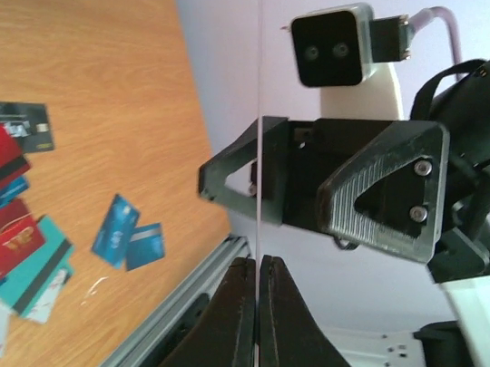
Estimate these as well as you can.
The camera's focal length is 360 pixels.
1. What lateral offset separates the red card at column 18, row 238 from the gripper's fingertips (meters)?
Seen from the wrist camera, the red card at column 18, row 238 is offset from the fingertips by 0.231 m to the left.
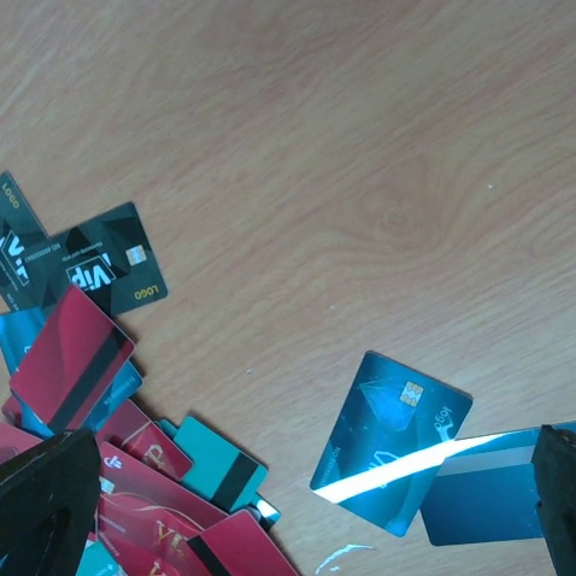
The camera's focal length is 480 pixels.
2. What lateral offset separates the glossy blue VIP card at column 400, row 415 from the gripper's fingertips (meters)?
Seen from the wrist camera, the glossy blue VIP card at column 400, row 415 is offset from the fingertips by 0.040 m to the right.
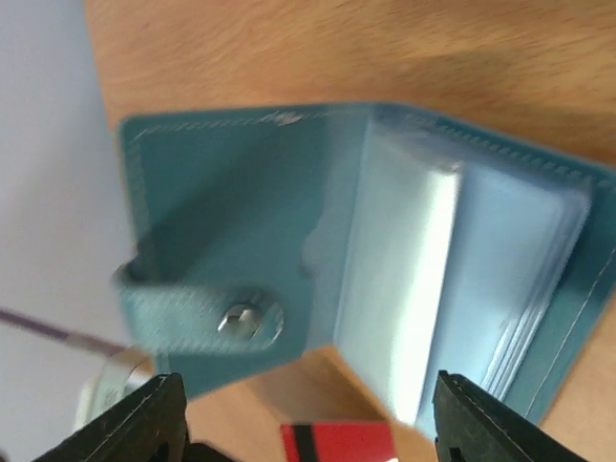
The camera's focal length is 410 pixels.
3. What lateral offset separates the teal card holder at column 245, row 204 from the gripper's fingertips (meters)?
Seen from the wrist camera, the teal card holder at column 245, row 204 is offset from the fingertips by 0.019 m to the left.
